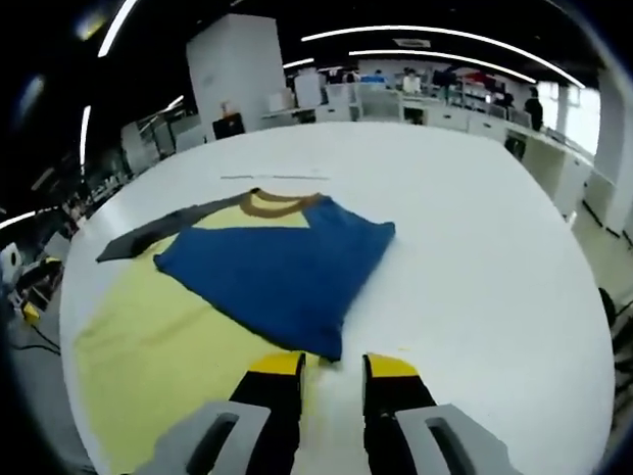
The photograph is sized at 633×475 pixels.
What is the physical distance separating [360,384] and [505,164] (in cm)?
59.1

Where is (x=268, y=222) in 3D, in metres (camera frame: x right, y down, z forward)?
(-0.062, -0.020, 0.274)

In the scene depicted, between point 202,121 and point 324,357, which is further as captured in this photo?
point 202,121

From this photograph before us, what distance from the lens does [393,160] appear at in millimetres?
401

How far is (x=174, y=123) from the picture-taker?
3.66 metres

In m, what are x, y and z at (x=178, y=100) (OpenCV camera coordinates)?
(-3.084, -3.083, 3.348)

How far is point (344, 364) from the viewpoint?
5.05 inches

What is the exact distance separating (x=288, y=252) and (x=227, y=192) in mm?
266

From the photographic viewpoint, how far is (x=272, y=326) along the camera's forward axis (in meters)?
0.15

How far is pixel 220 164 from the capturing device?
0.62 m

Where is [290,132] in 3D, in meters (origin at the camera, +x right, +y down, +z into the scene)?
(-0.112, -0.437, 0.820)

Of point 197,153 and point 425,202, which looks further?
point 197,153

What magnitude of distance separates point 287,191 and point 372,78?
2560 millimetres

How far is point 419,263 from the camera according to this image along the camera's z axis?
187 millimetres

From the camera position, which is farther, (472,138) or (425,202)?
(472,138)

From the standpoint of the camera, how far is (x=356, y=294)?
0.567ft

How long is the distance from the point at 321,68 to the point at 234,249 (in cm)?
552.0

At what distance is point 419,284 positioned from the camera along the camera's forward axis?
0.553 feet

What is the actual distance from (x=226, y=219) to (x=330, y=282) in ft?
0.67

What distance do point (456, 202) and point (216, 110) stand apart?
3.18m

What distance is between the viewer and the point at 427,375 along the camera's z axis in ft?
0.35

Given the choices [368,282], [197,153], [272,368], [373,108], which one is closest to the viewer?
[272,368]

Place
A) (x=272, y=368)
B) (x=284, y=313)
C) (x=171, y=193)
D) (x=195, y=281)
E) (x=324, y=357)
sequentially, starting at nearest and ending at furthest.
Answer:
(x=272, y=368)
(x=324, y=357)
(x=284, y=313)
(x=195, y=281)
(x=171, y=193)
